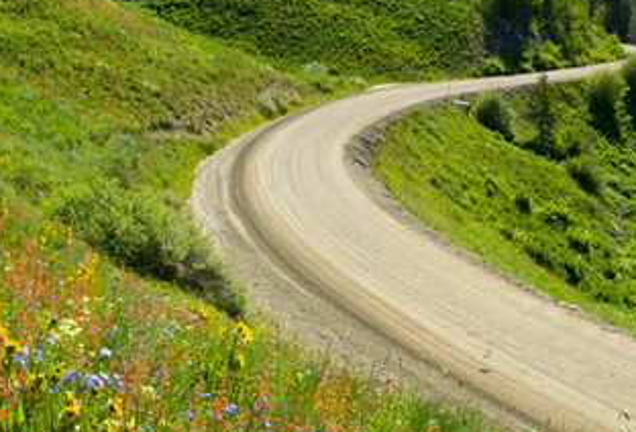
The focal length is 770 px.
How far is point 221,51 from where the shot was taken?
48.6m

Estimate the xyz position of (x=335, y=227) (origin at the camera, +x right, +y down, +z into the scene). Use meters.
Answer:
(0.53, 0.38, 24.46)

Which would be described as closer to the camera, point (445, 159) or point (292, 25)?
point (445, 159)

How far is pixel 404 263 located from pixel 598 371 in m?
6.81

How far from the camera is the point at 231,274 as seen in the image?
17.2 metres

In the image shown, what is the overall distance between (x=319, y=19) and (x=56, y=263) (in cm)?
5312

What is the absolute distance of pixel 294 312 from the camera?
17922 mm

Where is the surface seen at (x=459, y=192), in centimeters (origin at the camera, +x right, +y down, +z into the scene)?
(665, -105, 3680)

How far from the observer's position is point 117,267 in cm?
1530

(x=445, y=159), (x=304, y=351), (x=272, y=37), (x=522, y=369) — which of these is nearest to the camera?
(x=304, y=351)

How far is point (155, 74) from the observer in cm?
3748

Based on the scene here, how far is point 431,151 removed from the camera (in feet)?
133

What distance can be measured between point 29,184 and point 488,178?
26.7 metres

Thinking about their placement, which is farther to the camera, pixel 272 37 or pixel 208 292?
pixel 272 37

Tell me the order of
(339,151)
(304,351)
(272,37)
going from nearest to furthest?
1. (304,351)
2. (339,151)
3. (272,37)

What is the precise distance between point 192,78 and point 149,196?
20835mm

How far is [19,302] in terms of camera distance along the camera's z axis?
23.2ft

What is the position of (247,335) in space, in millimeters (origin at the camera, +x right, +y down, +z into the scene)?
(-640, 1084, 6866)

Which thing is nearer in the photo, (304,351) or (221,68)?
(304,351)

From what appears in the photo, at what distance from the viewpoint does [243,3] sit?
5765cm

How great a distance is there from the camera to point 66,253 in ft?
38.6

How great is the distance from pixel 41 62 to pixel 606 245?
93.6 feet

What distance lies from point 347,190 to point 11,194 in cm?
1520
